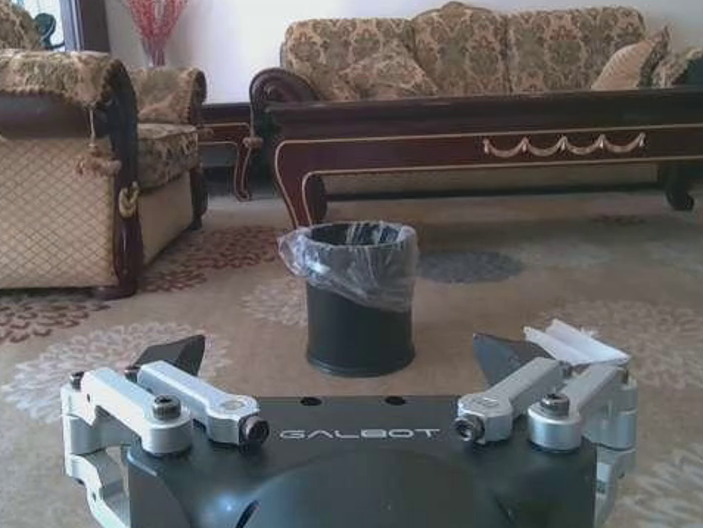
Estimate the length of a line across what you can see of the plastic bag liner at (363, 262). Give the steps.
True size ≈ 27.5 cm
Edge pixels: (280, 250), (416, 270)
Size in pixels = √((416 − 280)² + (270 − 250)²) = 137 px
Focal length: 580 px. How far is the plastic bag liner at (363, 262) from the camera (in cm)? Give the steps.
Depth = focal length × true size ÷ size in pixels = 580 × 27.5 ÷ 137 = 116.4 cm
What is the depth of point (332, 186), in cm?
264.3
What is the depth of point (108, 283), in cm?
159.7
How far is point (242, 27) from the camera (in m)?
3.680
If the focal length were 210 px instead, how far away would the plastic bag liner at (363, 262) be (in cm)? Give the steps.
Depth = focal length × true size ÷ size in pixels = 210 × 27.5 ÷ 137 = 42.2 cm
